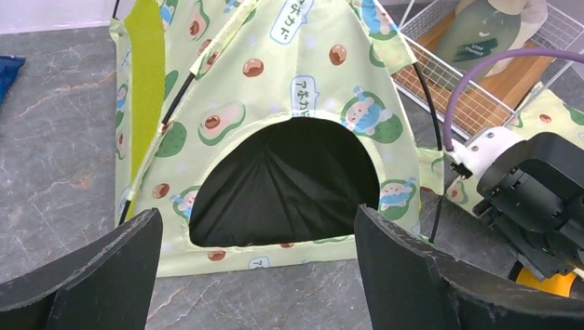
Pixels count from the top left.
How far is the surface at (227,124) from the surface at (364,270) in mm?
~226mm.
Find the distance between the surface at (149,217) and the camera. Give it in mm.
~130mm.
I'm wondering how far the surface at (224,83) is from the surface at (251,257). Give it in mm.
~193mm.
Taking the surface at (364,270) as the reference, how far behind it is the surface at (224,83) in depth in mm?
~185mm.
